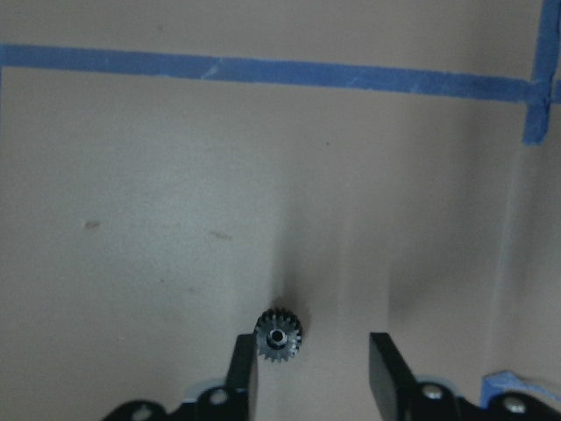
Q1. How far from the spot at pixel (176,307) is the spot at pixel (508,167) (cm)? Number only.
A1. 16.1

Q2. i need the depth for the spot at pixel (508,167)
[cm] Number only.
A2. 17.4

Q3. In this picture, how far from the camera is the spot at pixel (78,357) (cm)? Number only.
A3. 19.7

